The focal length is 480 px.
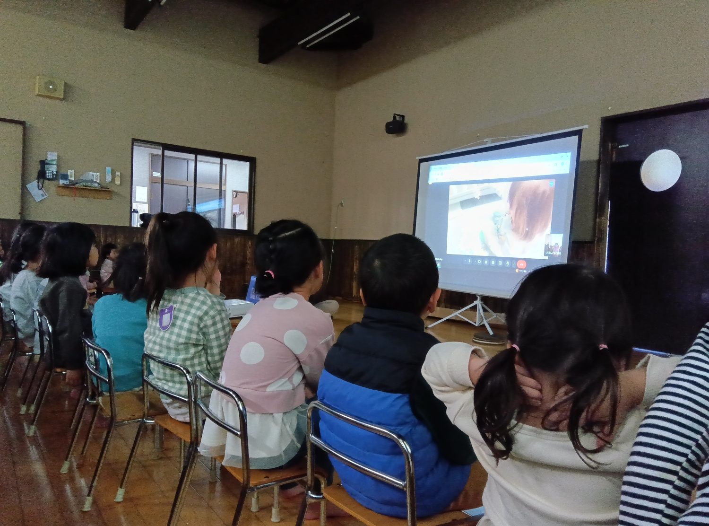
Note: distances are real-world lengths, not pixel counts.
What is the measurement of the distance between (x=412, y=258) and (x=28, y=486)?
5.97 feet

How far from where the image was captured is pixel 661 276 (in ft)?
10.0

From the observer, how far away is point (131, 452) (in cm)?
171

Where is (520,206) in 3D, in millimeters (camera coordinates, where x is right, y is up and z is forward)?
(1140, 388, 3271)

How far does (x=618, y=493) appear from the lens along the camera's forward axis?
767 millimetres

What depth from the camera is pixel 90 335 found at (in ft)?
8.00

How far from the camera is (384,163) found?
534 cm

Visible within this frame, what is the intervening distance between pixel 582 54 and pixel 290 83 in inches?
136

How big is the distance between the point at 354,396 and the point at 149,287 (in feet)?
3.10

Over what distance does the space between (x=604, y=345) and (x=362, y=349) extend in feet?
1.72

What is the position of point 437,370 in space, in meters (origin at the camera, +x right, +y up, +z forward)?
(0.15, -0.19, 0.86)

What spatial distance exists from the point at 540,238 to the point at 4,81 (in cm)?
471

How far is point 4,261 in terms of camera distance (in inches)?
141

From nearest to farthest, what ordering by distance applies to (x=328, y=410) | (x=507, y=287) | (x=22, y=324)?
1. (x=328, y=410)
2. (x=22, y=324)
3. (x=507, y=287)

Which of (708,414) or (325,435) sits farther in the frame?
(325,435)

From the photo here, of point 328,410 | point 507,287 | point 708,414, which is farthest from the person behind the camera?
point 507,287

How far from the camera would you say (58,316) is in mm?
2332

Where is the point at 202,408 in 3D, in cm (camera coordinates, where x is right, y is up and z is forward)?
(-43, -41, 136)

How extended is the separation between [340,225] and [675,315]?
3872 mm

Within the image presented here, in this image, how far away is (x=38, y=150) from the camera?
4.42 m

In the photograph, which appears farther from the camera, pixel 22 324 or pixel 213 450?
pixel 22 324

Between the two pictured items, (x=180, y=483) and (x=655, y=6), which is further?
(x=655, y=6)

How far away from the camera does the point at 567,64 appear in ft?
11.7
